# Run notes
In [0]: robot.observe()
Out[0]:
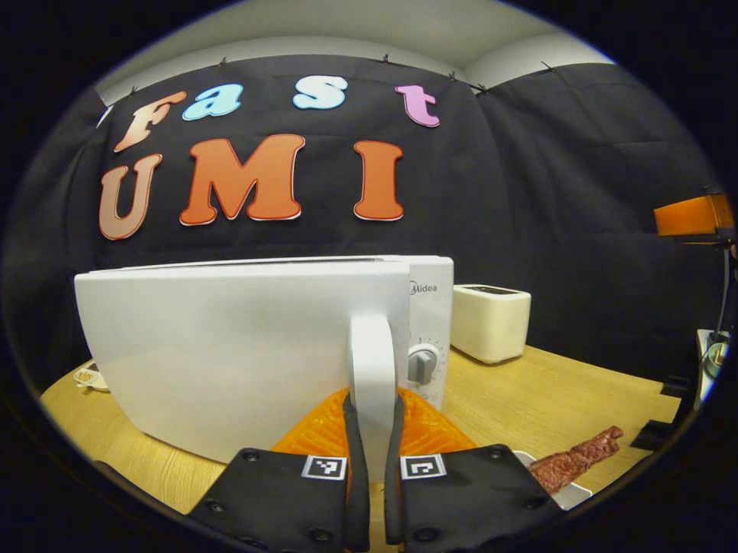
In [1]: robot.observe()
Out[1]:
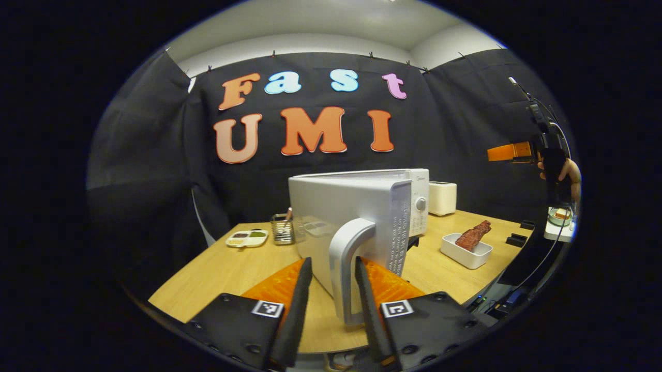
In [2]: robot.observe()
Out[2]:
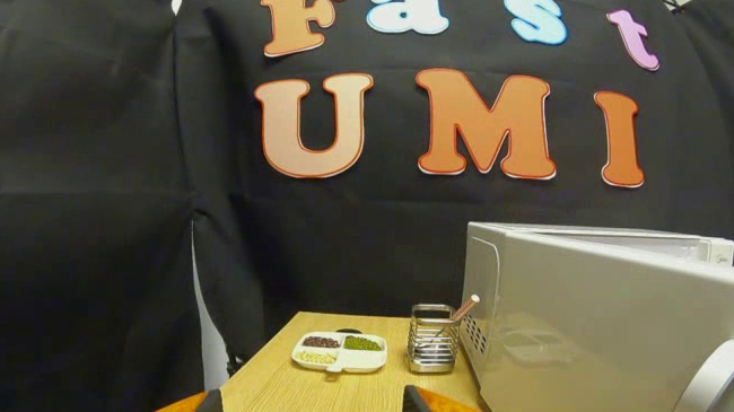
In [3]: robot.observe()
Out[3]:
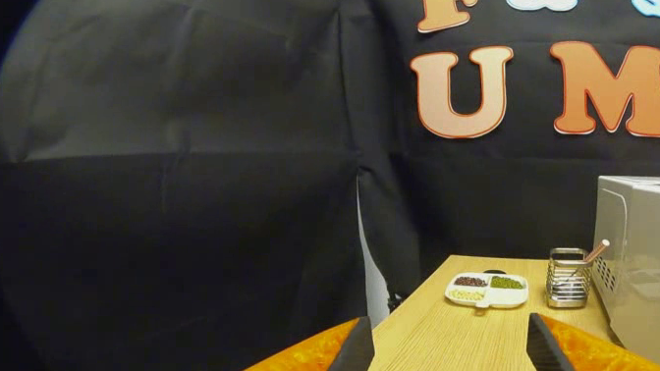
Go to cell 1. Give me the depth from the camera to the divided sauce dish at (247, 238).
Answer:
roughly 565 millimeters
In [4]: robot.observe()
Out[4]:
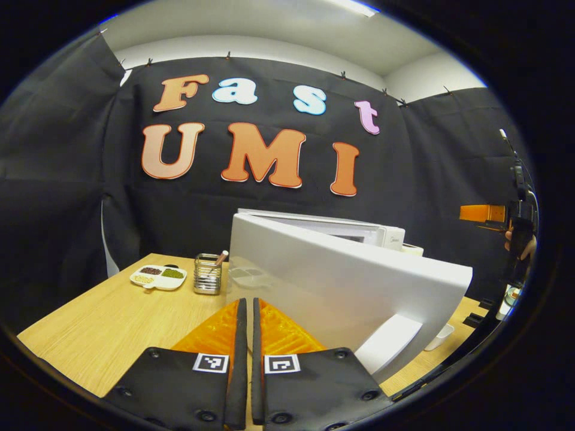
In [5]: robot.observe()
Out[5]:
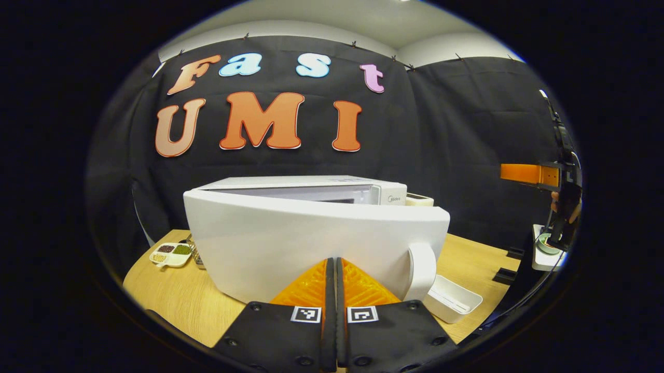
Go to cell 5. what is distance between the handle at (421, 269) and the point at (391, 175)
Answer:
roughly 911 millimeters
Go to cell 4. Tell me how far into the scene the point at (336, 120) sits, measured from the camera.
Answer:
roughly 948 millimeters
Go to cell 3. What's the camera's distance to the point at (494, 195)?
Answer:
roughly 824 millimeters
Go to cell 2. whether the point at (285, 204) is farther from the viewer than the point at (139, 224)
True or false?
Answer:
true
